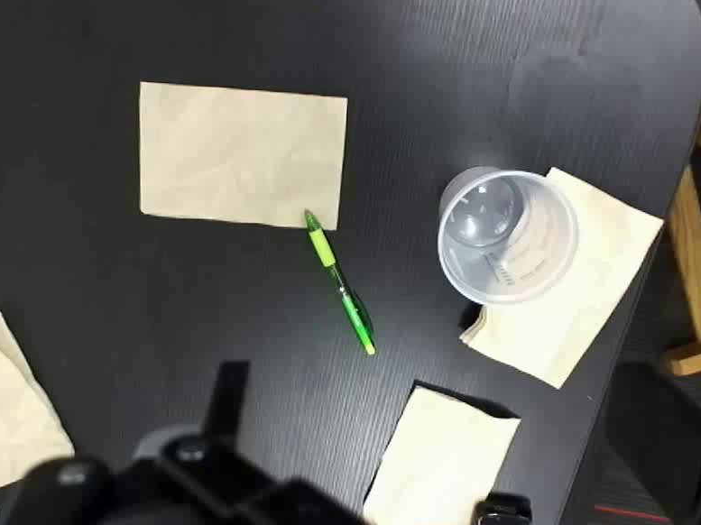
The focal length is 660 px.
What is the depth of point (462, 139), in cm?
52.9
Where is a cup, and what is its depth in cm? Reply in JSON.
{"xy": [509, 230], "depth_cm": 55.8}
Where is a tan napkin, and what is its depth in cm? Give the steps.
Position in the image: (240, 147)
Edges: (140, 148), (341, 164)
Apparent span = √((341 − 140)² + (164 − 148)²) = 202 px
True span ≈ 16.7 cm
Distance from the camera = focal length × true span ÷ apparent span = 660 × 16.7 ÷ 202 = 54.6 cm
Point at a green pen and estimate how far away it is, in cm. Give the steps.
Position in the image: (356, 311)
Edges: (306, 210), (375, 351)
Apparent span = √((375 − 306)² + (351 − 210)²) = 157 px
True span ≈ 13.9 cm
Distance from the camera = focal length × true span ÷ apparent span = 660 × 13.9 ÷ 157 = 58.4 cm
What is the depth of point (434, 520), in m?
0.654
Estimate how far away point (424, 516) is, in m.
0.653
